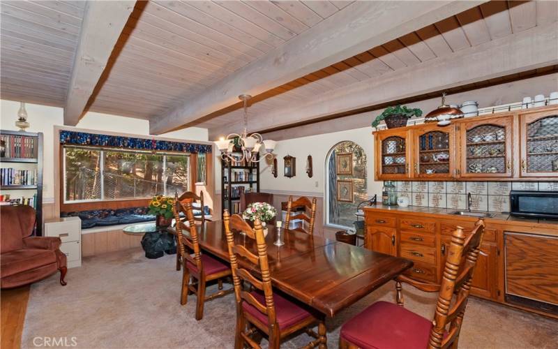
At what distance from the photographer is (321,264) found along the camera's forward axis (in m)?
1.72

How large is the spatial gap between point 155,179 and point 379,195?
14.7ft

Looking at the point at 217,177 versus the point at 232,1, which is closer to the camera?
the point at 232,1

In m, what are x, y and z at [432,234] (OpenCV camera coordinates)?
(1.68, 0.66, 2.78)

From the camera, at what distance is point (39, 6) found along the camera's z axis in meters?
1.58

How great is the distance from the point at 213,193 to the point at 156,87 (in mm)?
2996

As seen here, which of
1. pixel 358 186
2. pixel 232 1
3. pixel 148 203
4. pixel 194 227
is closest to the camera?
pixel 232 1

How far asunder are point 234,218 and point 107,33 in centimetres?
133

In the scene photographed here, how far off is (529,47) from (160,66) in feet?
9.83

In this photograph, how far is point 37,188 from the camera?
11.3ft

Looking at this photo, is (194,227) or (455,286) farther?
(194,227)

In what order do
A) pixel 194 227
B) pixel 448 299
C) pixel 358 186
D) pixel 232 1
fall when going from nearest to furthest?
1. pixel 448 299
2. pixel 232 1
3. pixel 194 227
4. pixel 358 186

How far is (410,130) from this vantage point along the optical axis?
3137mm

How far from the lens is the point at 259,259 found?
140cm

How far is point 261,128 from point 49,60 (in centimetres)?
261

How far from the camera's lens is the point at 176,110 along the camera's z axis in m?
3.71

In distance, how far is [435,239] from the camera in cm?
277

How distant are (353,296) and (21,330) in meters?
2.72

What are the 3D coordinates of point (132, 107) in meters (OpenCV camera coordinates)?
(-2.17, -1.00, 3.78)

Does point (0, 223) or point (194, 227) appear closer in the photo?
point (194, 227)

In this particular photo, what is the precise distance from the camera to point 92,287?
295 centimetres

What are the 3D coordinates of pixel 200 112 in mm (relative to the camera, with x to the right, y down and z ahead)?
(-957, -761, 3107)

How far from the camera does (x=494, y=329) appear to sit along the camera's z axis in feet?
6.91
